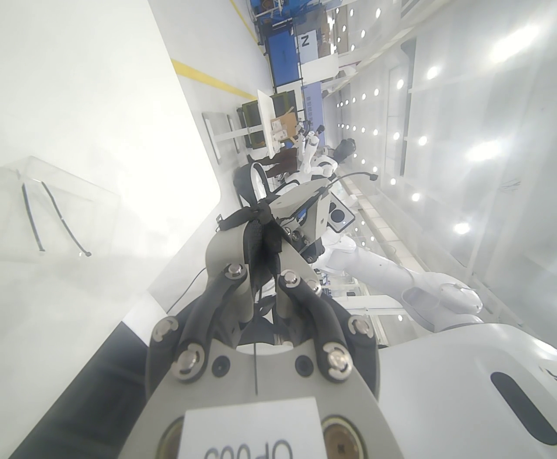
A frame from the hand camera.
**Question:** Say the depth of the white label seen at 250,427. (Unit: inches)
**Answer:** approx. 1.9 inches

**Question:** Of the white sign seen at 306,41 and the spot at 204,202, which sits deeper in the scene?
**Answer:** the white sign seen at 306,41

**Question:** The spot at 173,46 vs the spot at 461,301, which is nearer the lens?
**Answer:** the spot at 461,301

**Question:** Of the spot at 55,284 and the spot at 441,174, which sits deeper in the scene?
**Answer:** the spot at 441,174

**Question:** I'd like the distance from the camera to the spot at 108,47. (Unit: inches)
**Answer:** approx. 12.9 inches

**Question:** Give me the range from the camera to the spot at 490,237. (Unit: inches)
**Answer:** approx. 135.0 inches

